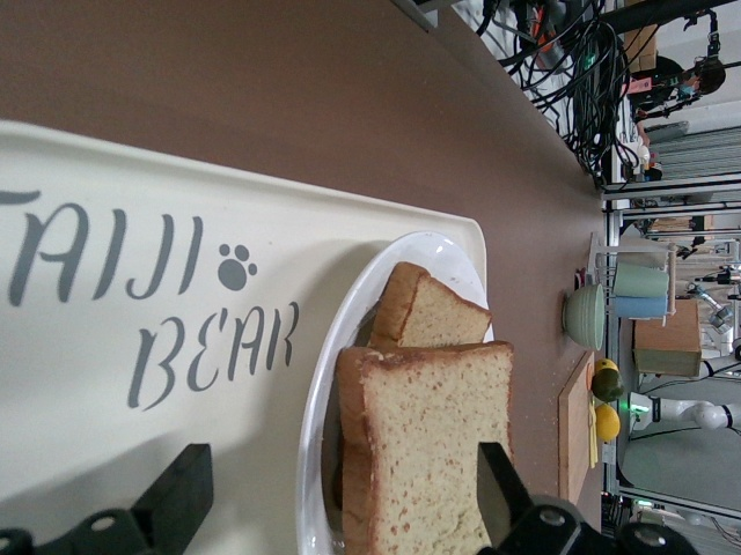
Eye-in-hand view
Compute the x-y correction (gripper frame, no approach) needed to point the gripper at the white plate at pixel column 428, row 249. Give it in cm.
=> 4.3cm to the right; 7.3cm up
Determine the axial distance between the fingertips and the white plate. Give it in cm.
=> 11.0cm
